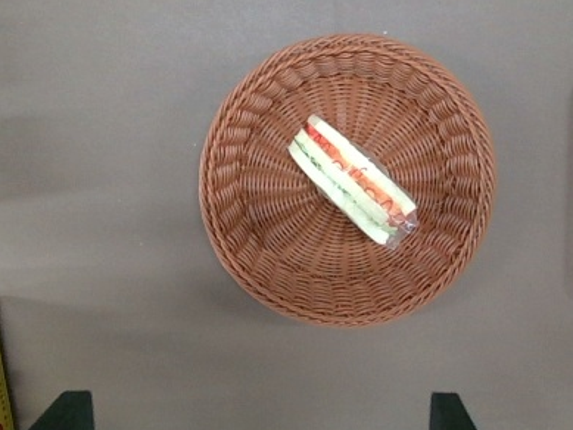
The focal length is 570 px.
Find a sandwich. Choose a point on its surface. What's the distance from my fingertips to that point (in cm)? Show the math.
Where the fingertips would meet: at (266, 401), depth ≈ 16.3 cm
Sandwich: at (354, 181), depth ≈ 52.2 cm
Forward = object depth - fingertip depth = 52.2 - 16.3 = 35.9 cm
Right of the fingertips ≈ 5.3 cm
Down from the fingertips ≈ -8.6 cm
Distance = sqrt(forward^2 + right^2 + down^2) = sqrt(35.9^2 + 5.3^2 + (-8.6)^2) = 37.3 cm
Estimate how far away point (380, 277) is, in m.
0.623
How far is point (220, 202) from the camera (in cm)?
57.4
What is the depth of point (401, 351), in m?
0.664
